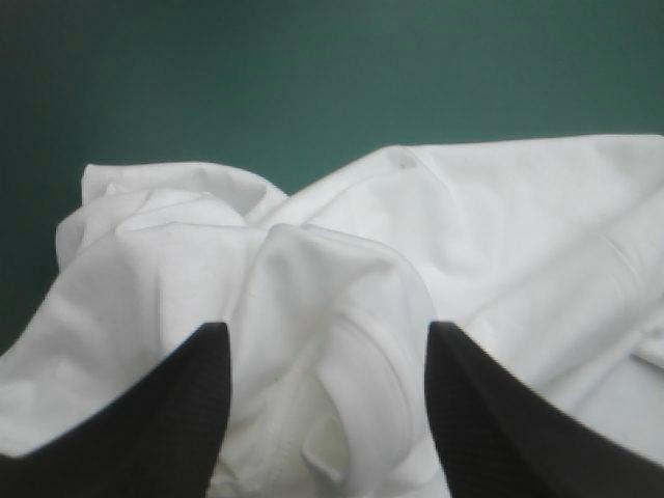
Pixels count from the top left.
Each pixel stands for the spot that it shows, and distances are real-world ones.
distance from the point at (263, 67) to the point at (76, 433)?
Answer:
10.0 inches
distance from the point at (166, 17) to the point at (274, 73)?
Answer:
2.7 inches
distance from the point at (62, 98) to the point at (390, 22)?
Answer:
7.7 inches
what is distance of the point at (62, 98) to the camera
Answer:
10.7 inches
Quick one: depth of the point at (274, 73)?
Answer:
11.7 inches
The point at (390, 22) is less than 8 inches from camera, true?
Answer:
Nope
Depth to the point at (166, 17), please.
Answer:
11.7 inches
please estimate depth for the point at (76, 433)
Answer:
2.9 inches
